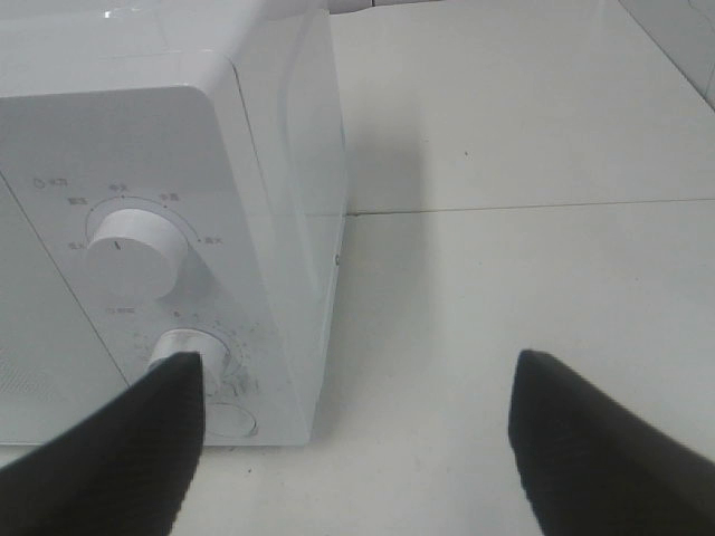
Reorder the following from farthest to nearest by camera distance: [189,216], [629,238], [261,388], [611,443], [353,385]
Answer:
1. [629,238]
2. [353,385]
3. [261,388]
4. [189,216]
5. [611,443]

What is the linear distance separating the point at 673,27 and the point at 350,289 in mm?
568

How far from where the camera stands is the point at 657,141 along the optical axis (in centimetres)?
59.1

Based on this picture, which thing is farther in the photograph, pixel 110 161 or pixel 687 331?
pixel 687 331

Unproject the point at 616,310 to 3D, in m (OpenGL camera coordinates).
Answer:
(0.195, -0.049, -0.424)

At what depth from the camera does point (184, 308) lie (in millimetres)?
264

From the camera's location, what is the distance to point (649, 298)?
1.410 ft

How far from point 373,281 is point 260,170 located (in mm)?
237

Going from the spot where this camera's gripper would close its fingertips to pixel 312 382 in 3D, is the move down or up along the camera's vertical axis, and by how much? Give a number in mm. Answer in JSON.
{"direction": "down", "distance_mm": 53}

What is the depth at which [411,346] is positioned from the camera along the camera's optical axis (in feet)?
1.364

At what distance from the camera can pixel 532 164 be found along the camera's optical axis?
1.906ft

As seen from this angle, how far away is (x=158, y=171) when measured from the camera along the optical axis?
8.47 inches

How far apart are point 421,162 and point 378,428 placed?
0.324 m

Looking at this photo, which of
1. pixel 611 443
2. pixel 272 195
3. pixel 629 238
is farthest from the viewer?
pixel 629 238

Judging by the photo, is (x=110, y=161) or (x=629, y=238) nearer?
(x=110, y=161)

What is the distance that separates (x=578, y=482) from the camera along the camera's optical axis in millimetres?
91

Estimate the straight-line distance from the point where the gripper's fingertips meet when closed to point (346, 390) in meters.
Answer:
0.280

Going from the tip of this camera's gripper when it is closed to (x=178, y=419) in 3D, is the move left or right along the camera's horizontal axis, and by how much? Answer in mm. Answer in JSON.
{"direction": "left", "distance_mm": 33}

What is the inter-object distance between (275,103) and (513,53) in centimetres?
62.2

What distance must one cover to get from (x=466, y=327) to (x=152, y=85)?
30.1 centimetres

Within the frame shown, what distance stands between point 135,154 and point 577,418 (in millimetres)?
180

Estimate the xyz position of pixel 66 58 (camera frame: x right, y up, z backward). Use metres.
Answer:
(-0.115, 0.074, -0.222)

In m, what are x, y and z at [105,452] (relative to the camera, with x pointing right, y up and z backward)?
(-0.035, -0.028, -0.078)

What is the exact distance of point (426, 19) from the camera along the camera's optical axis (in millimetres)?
948

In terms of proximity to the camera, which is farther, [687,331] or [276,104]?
[687,331]

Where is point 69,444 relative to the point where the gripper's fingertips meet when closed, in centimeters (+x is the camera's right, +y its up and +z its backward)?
(-4.1, 0.3, 4.1)

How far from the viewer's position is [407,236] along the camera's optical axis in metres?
0.515
